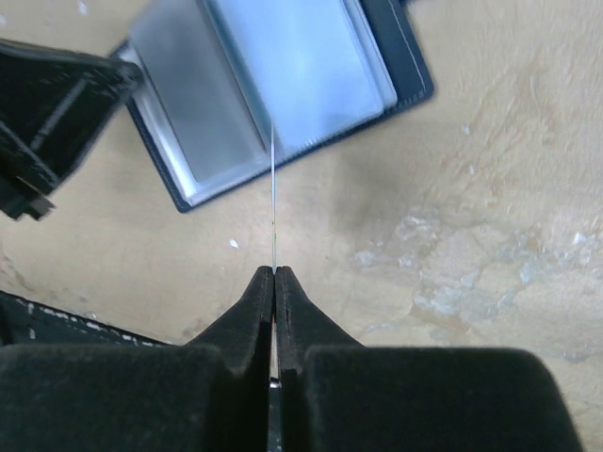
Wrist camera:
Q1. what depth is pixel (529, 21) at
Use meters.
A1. The depth is 0.167 m.

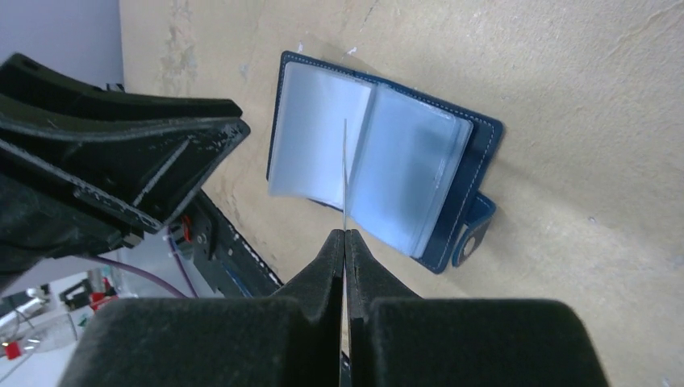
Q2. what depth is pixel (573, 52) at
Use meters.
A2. The depth is 0.152 m.

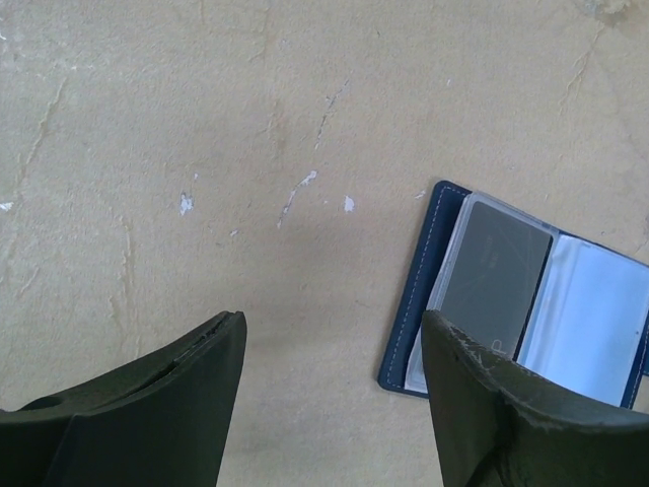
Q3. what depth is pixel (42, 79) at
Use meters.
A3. The depth is 0.174 m.

